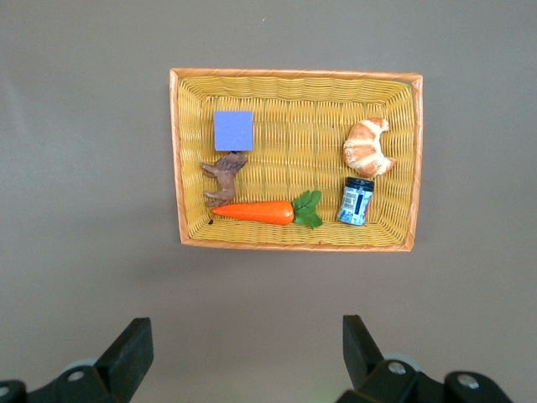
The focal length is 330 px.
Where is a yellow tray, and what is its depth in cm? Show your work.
Position in the image: (294, 75)
Opposite edges: (173, 157), (421, 163)
Apparent size = sqrt((421 - 173)**2 + (163 - 157)**2) = 248 px
Real size ~ 39.3 cm
Depth = focal length * real size / apparent size = 330 * 39.3 / 248 = 52.3 cm
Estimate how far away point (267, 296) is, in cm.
62.3
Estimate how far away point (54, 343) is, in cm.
64.5
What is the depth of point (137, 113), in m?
0.569
